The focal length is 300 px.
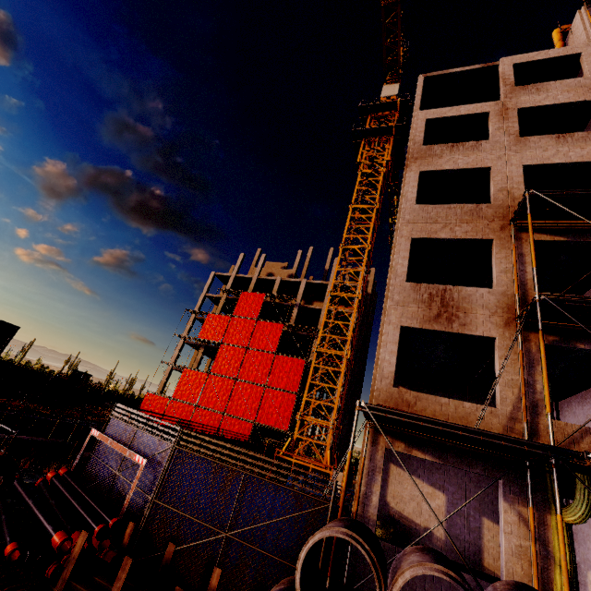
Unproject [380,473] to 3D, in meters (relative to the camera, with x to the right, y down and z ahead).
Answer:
(2.46, 5.11, 8.50)

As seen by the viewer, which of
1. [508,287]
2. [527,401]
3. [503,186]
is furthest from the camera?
[503,186]

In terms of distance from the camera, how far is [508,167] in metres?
12.5

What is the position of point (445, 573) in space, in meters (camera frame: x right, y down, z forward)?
(1.96, 3.63, 3.85)

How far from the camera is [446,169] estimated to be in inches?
531

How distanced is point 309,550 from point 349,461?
187cm

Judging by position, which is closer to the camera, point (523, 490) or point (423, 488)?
point (523, 490)

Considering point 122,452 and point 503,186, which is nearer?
point 122,452

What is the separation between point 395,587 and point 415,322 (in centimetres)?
766

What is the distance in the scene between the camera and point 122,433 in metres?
8.88

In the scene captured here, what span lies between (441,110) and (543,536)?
58.3 feet

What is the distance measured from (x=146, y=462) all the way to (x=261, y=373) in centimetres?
2846

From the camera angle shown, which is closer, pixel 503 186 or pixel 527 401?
pixel 527 401

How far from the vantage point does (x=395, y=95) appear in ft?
110

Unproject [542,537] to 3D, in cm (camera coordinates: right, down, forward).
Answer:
(584, 573, 698)

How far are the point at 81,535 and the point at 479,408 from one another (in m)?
9.73

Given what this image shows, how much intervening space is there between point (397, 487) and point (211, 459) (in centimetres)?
1205

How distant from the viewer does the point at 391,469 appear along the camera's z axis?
49.6ft

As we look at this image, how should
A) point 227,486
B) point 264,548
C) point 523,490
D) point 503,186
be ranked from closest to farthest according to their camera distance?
point 264,548 < point 227,486 < point 523,490 < point 503,186

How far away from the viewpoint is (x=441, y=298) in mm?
10539

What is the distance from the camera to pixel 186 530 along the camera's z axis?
6262 millimetres

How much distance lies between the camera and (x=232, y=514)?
20.0ft

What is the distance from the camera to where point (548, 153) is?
485 inches
